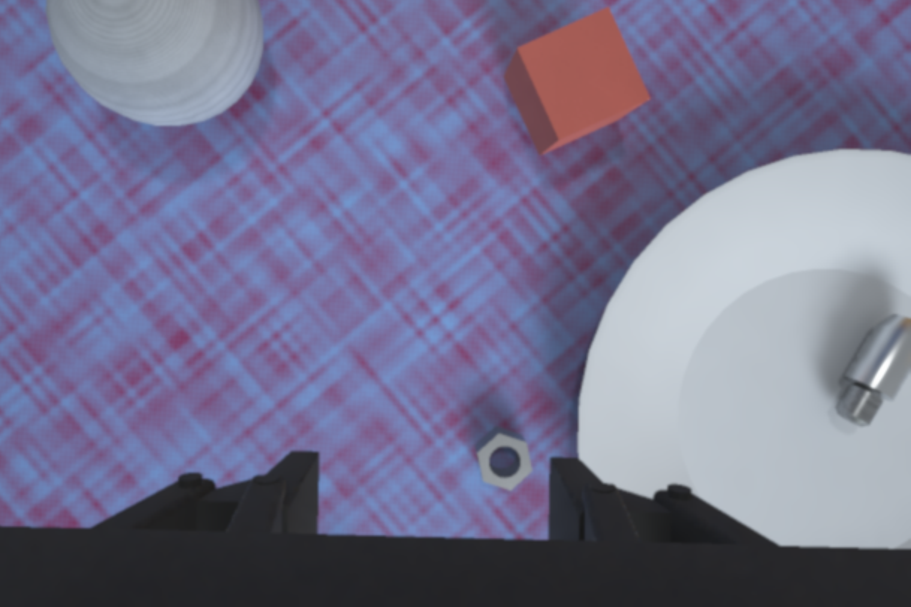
Input: what's the forward distance to the ball from the fingertips along the approach axis
(Unit: centimeters) A rough figure will do. Number only.
Output: 3
Input: pointing at the ball: required horizontal and vertical move
(Unit: centimeters) A rough figure will do.
Output: left 8 / up 13
Input: I need the offset from my fingertips to the plug along my own left/right, up/down and forward/back axes. (Unit: centimeters) A rough figure will do.
Output: right 16 / up 2 / forward 8
Input: closer to the fingers: the plate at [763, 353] or the nut
Output: nut
Input: From the wrist camera view, how far is the block from the fingertips in centimeters? A rough figure will do. Number only.
Output: 14
Input: depth from camera for the surface at [750, 319]
(Unit: centimeters) A rough figure will do. Number only.
Output: 24
Input: Describe the move, relative to the hand, that would put the fingertips at the surface at [865, 18]. (Unit: centimeters) A rough figure will do.
Output: right 17 / up 15 / forward 10
